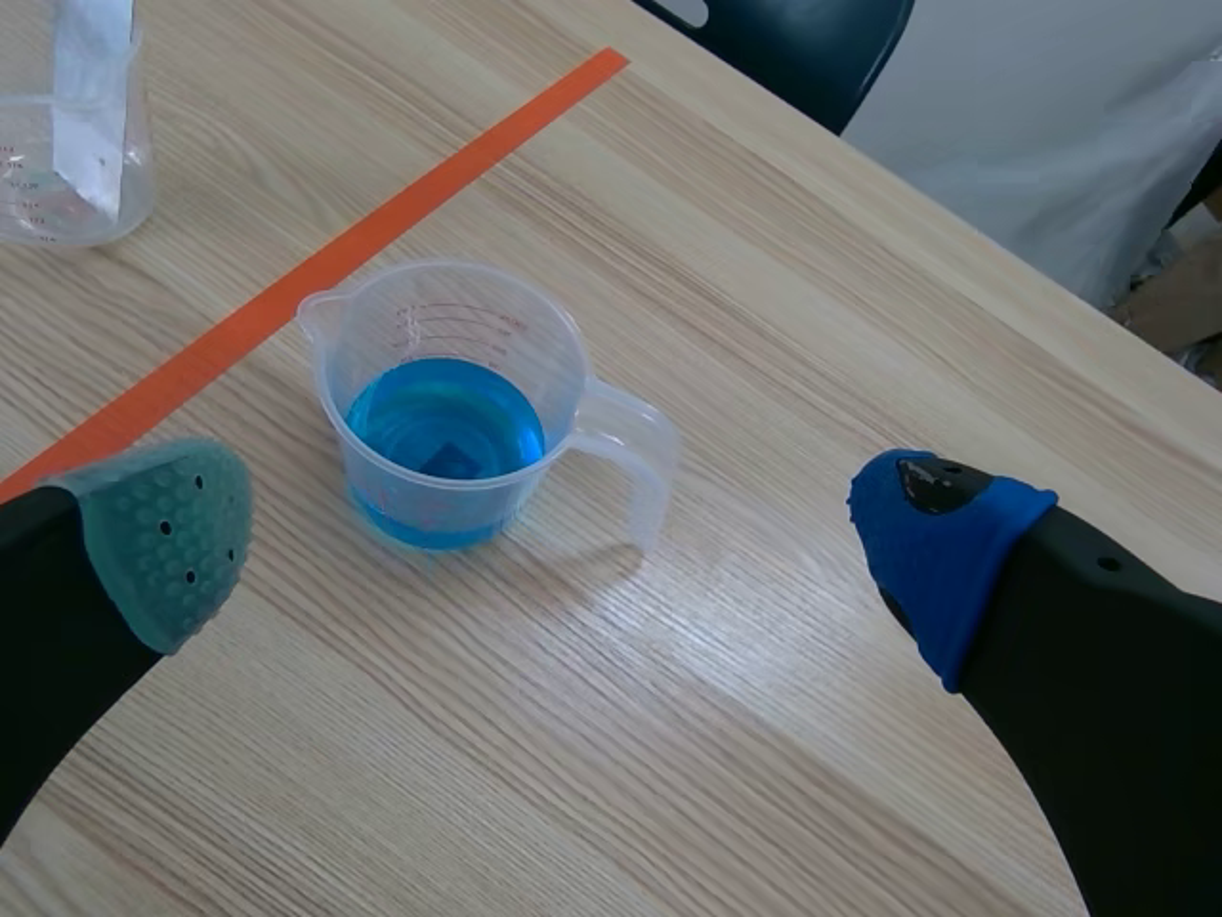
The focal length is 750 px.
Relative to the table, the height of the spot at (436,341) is 4.7 centimeters.
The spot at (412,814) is 0.0 centimeters above the table.
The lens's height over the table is 30.0 centimeters.
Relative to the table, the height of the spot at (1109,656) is 24.4 centimeters.
